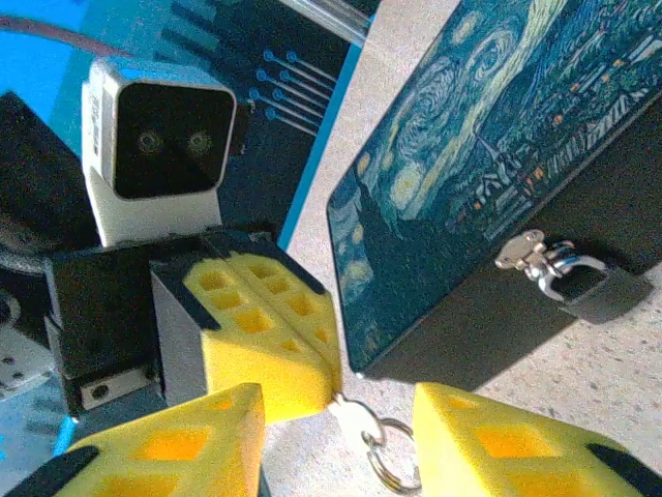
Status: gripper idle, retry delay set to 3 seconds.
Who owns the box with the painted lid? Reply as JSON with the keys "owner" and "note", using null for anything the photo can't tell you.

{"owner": null, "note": "The photo can't show who owns the box."}

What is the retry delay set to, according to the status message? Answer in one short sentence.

The retry delay is set to 3 seconds.

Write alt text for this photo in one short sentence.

A robot gripper with yellow fingers holds a key beside a padlocked box decorated with a swirling night sky.

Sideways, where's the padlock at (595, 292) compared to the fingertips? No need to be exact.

4 inches to the right

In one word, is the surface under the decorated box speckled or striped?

Speckled

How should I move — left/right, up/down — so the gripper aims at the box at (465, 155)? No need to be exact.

3 inches to the right, 1 inch up

